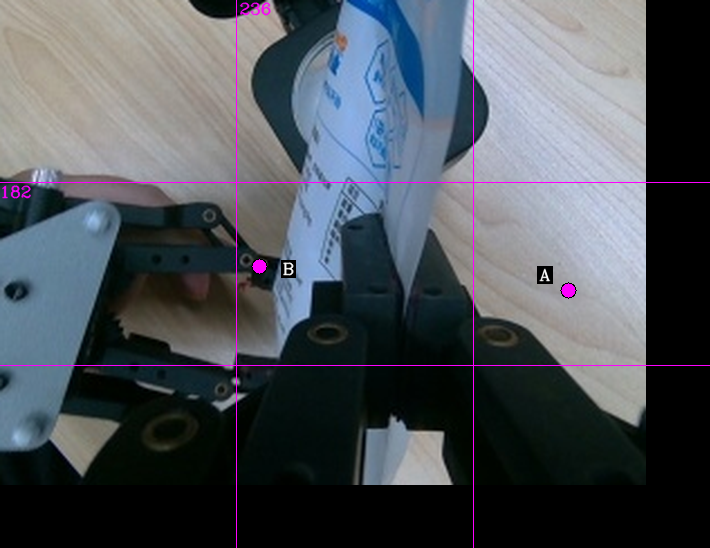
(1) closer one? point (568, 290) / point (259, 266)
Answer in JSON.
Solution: {"estimate": "point (259, 266)"}
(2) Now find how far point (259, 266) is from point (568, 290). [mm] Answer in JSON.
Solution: {"estimate_mm": 161}
